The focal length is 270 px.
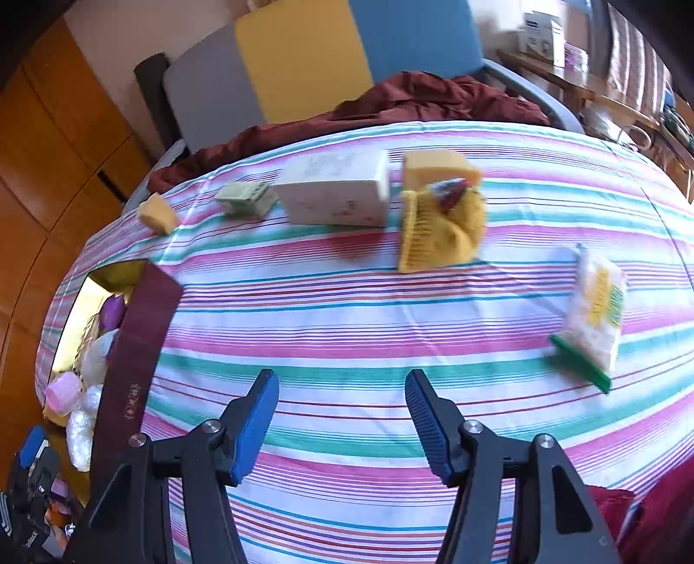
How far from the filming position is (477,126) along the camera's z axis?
10.77 inches

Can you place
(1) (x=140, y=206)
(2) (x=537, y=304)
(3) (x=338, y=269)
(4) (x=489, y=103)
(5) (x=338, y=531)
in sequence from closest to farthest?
(5) (x=338, y=531)
(2) (x=537, y=304)
(3) (x=338, y=269)
(1) (x=140, y=206)
(4) (x=489, y=103)

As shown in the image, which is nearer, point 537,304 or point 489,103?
point 537,304

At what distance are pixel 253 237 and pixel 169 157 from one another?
35.15 inches

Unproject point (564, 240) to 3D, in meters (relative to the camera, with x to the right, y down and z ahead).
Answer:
(0.198, -0.055, 0.169)

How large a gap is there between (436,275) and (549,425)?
13.5 centimetres

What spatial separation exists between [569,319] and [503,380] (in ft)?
0.245

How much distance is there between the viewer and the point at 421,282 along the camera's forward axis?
0.622 feet

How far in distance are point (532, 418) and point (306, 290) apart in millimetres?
188

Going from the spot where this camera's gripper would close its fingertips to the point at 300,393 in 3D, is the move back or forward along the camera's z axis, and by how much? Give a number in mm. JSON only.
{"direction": "forward", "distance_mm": 40}

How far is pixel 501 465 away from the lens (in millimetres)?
53

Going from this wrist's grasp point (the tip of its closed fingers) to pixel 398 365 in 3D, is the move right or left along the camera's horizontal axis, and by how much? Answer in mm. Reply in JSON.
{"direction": "right", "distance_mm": 35}

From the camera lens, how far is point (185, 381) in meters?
0.194

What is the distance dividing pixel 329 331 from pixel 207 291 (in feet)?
0.455

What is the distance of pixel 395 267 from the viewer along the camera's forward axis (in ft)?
0.661

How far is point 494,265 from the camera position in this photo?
179mm

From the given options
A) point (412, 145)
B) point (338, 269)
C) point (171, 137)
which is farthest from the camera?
point (171, 137)

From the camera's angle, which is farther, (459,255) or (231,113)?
(231,113)

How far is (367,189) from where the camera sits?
19.2cm

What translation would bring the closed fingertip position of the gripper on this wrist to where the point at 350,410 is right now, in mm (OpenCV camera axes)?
(5, 31, 26)

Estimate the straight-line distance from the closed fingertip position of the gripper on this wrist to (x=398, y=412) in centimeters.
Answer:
4.9

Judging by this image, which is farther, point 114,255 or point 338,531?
point 114,255

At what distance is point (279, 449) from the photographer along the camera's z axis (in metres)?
0.151

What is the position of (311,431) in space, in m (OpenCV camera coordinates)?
(-0.019, 0.082, 0.154)

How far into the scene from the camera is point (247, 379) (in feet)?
0.601

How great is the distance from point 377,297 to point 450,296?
2.09 inches

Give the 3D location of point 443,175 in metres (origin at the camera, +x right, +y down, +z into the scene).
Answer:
(0.082, -0.102, 0.185)
